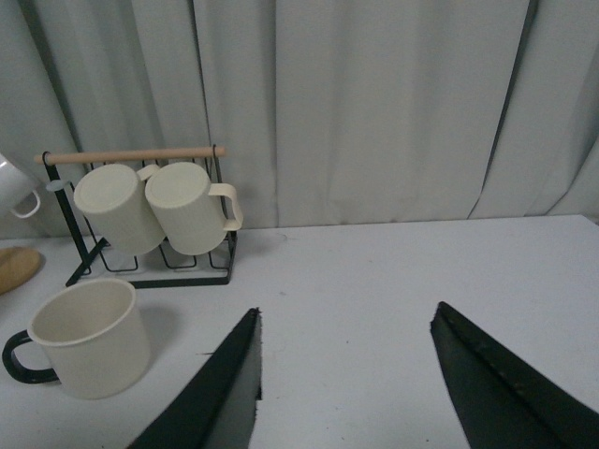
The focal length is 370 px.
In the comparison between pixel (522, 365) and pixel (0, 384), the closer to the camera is pixel (522, 365).
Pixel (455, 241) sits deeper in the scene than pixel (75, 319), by 0.216 m.
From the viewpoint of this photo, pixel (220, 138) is 0.539 m away.
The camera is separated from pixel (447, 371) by 0.090 m.
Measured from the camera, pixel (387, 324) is 0.453 m away.
